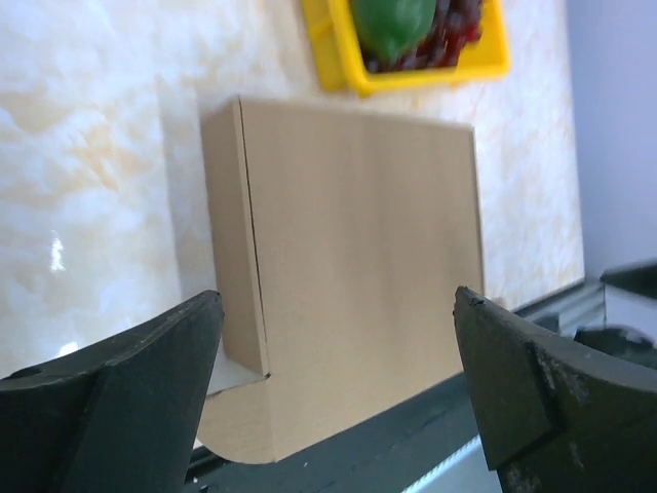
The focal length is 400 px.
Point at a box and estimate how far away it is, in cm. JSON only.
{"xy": [345, 210], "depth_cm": 30.3}
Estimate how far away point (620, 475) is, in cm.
6.4
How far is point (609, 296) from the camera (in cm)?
76.4
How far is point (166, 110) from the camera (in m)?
0.286
